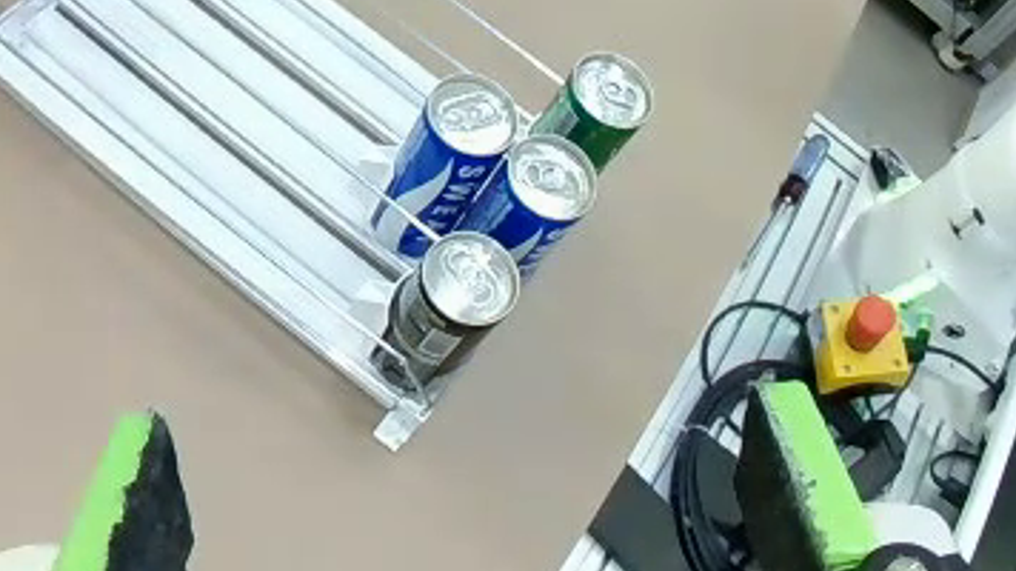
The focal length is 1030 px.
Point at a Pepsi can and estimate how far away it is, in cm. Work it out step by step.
Location: (460, 132)
Endpoints: (402, 143), (479, 186)
Apparent span = √((479 − 402)² + (186 − 143)²) = 88 px
Real span ≈ 4.9 cm
Depth = focal length × real span / apparent span = 1030 × 4.9 / 88 = 57.4 cm
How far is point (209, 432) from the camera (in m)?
0.568
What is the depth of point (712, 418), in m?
0.809
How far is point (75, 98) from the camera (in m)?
0.649
